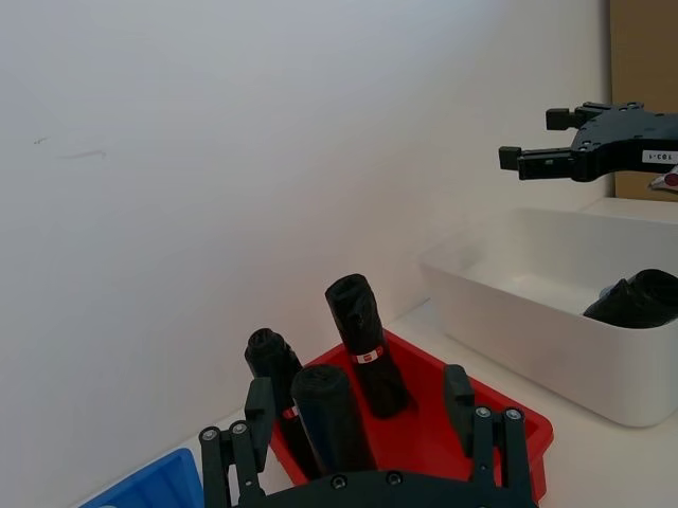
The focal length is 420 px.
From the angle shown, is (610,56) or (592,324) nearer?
(592,324)

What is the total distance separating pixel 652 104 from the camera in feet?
2.356

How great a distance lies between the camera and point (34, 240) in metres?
0.404

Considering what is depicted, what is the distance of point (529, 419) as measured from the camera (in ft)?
1.041

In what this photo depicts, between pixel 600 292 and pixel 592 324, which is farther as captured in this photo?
pixel 600 292

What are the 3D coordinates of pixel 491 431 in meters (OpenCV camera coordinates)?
(0.054, 0.066, 0.148)

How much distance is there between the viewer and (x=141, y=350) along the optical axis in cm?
46.8

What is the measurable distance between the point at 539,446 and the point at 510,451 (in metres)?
0.188

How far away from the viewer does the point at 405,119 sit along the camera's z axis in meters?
0.589

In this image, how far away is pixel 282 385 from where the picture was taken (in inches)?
14.16

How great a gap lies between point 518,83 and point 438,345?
0.453 meters

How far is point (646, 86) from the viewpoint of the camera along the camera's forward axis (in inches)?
28.14

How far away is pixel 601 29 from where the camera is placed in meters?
0.761

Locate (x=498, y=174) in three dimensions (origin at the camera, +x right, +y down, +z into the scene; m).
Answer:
(0.262, -0.123, 0.693)

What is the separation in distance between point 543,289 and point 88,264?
572 millimetres

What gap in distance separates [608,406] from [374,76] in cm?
45.7

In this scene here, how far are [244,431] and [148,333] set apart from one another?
36.4cm

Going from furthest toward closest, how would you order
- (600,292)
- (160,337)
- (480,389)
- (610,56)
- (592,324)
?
1. (610,56)
2. (600,292)
3. (160,337)
4. (480,389)
5. (592,324)

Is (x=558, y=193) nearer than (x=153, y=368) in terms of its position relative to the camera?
No

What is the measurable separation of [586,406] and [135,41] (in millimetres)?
566

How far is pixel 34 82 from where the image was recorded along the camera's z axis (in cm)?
38.8

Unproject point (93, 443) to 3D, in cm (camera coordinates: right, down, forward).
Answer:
(-27.4, 21.7, 45.8)

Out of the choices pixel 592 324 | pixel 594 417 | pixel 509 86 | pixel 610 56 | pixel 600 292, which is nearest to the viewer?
pixel 592 324
